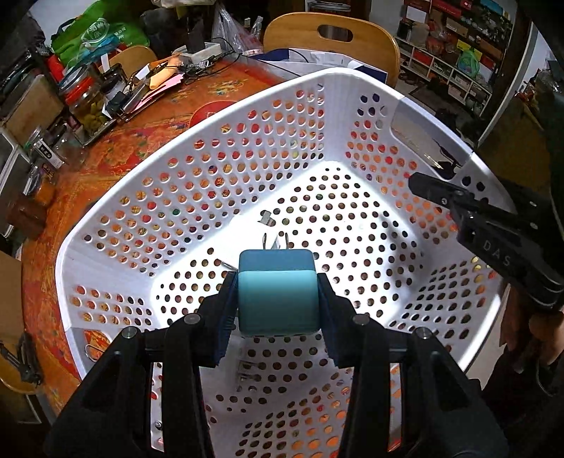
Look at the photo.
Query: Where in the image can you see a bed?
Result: I can't find the bed in this picture.
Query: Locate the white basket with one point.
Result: (197, 148)
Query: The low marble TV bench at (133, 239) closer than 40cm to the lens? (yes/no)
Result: This image doesn't seem to have a low marble TV bench in it.
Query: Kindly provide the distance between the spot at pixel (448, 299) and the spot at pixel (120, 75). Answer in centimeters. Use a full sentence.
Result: Taking depth into account, the spot at pixel (448, 299) and the spot at pixel (120, 75) are 75.4cm apart.
